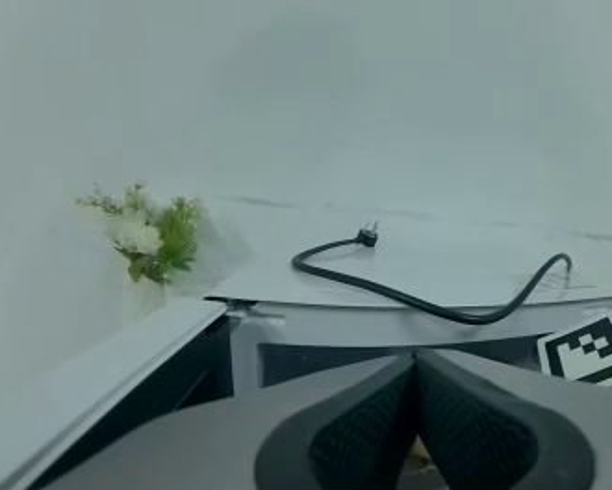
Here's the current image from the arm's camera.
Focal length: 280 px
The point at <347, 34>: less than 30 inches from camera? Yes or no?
yes

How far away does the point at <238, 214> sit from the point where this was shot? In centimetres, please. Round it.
50

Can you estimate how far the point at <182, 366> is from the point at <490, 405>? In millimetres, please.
127

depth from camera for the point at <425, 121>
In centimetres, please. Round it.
45

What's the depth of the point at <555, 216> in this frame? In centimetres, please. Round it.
43

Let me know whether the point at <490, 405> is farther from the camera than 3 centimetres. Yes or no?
yes

